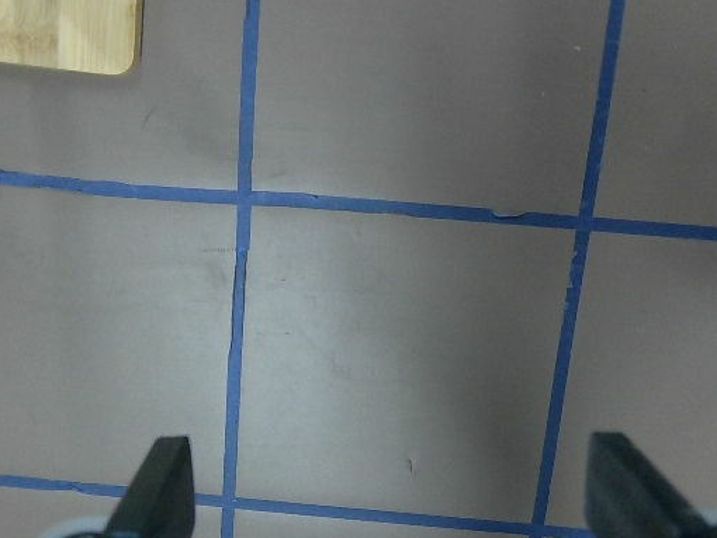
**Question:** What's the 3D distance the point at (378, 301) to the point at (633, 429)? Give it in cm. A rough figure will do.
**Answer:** approx. 21cm

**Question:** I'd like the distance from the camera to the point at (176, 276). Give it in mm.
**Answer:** approx. 475mm

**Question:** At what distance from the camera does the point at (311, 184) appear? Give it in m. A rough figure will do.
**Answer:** approx. 0.46m

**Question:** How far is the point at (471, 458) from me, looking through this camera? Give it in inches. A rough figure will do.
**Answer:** approx. 20in

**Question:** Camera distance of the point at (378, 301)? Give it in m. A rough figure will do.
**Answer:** approx. 0.48m

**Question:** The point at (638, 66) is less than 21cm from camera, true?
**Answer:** no

